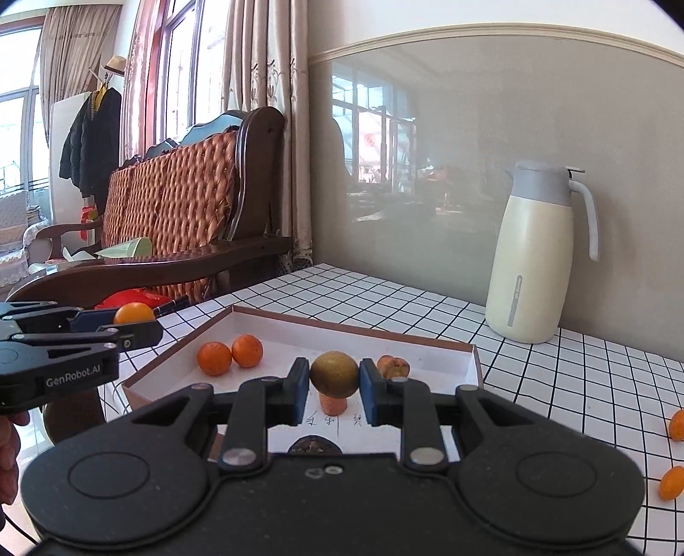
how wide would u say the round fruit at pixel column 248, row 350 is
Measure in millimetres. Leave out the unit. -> 38
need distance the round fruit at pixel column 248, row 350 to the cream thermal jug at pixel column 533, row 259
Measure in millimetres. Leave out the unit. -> 404
